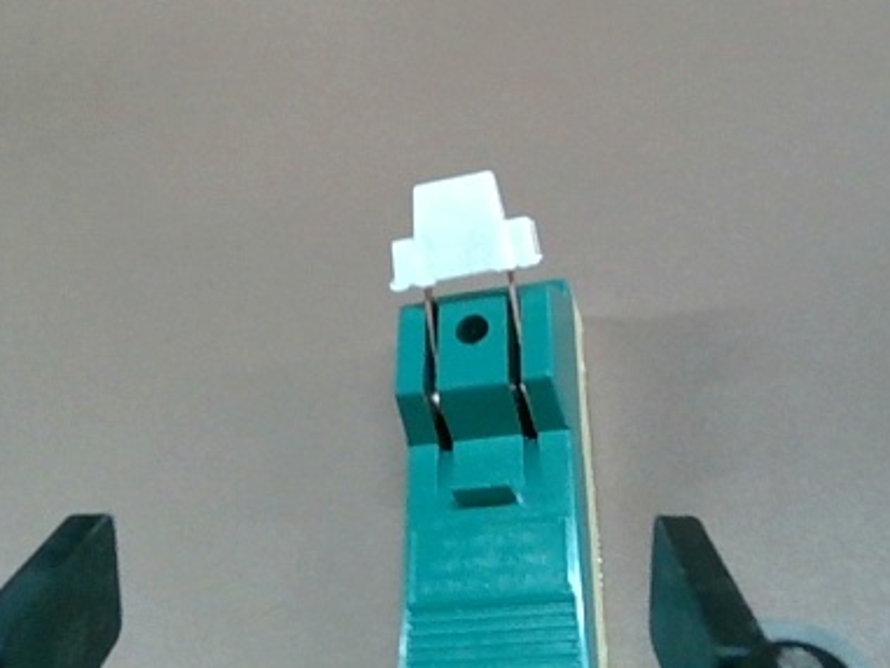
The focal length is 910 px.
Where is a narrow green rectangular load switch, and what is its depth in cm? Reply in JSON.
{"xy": [503, 617], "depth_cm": 20.3}
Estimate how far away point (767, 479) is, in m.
0.23
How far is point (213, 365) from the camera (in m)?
0.31
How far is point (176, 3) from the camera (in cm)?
46.0
